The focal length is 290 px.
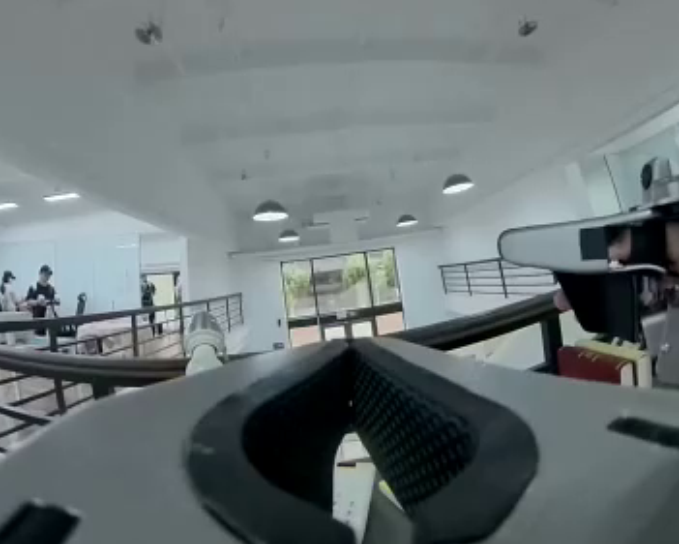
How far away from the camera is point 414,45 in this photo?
8.967ft

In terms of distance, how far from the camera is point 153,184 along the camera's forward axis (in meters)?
3.603

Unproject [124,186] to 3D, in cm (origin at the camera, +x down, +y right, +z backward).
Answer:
(-91.4, -266.1, -301.1)

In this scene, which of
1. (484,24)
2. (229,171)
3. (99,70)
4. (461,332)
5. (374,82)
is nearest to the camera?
(461,332)

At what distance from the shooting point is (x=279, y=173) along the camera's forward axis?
517.2 centimetres

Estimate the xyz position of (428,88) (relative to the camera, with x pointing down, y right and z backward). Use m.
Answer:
(-2.594, 1.315, -3.523)

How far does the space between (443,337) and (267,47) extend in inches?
131.76

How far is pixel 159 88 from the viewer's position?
2.790 metres

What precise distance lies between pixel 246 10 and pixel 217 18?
30.7 centimetres

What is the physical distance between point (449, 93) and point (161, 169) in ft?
14.846

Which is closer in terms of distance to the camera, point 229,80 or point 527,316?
point 527,316

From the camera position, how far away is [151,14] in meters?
1.725

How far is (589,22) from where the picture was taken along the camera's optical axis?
201.5 cm

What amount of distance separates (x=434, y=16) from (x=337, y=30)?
110.1cm

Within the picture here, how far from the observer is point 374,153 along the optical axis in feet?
17.013

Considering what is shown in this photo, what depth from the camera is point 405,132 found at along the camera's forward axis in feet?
14.835

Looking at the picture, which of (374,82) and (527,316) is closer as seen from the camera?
(527,316)

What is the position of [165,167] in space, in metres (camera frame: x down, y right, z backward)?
(-1.440, -2.620, -3.761)

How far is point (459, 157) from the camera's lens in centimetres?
567.3

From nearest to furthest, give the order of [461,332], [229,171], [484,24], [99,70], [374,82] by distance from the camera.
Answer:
[461,332], [99,70], [484,24], [374,82], [229,171]

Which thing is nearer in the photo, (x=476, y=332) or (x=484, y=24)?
(x=476, y=332)

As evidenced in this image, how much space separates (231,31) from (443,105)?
336.8 centimetres

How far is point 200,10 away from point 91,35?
3.924ft
